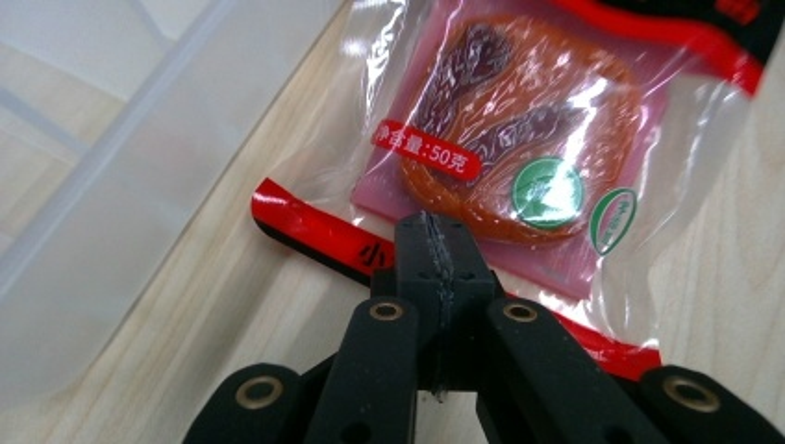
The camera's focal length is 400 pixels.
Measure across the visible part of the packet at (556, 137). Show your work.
Real size: about 12.5 cm
Endpoints: (343, 60), (705, 192)
Size in pixels = sqrt((705 - 343)^2 + (192 - 60)^2) = 385 px
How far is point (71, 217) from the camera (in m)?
0.067
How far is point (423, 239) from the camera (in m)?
0.086
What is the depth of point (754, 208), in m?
0.126
